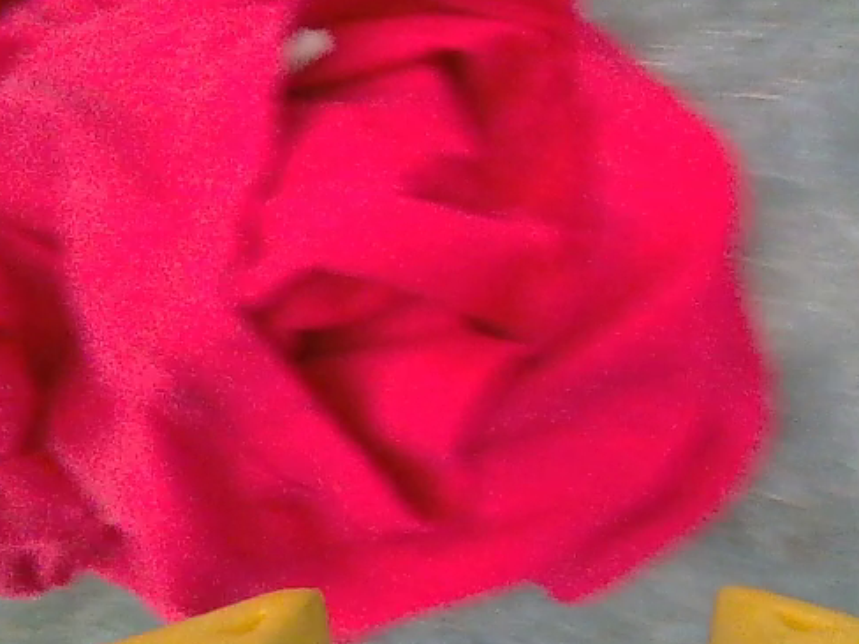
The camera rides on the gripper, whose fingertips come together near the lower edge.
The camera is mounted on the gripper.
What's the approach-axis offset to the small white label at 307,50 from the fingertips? Close to 14 cm.
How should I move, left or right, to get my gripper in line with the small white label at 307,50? My answer: left.
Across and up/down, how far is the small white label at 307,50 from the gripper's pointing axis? Move 6 cm left and 7 cm up.
